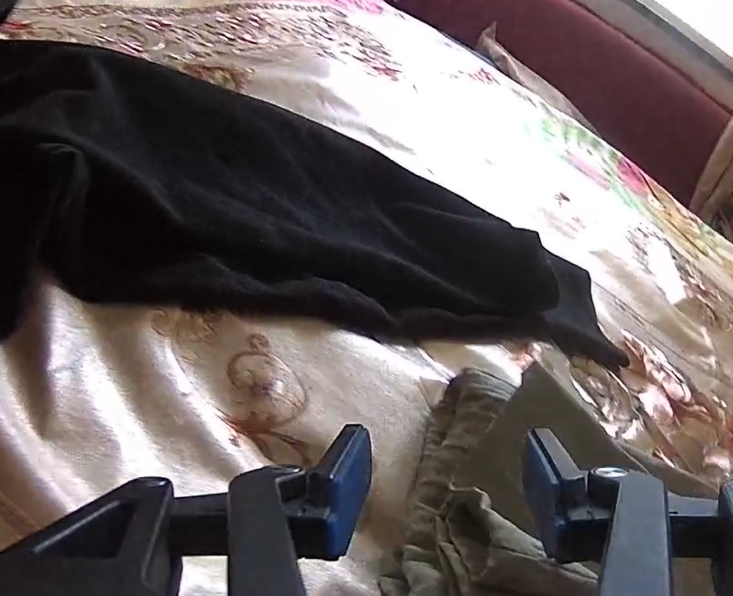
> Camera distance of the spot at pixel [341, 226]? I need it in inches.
~14.0 inches.
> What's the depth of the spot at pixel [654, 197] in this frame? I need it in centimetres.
~112.4 centimetres.
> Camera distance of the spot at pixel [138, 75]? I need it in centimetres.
~29.5 centimetres.
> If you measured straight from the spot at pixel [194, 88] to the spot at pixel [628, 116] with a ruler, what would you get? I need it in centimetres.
~206.2 centimetres.
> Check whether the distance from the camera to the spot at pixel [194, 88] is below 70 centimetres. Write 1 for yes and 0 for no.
1
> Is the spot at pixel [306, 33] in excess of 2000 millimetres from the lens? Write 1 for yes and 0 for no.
0
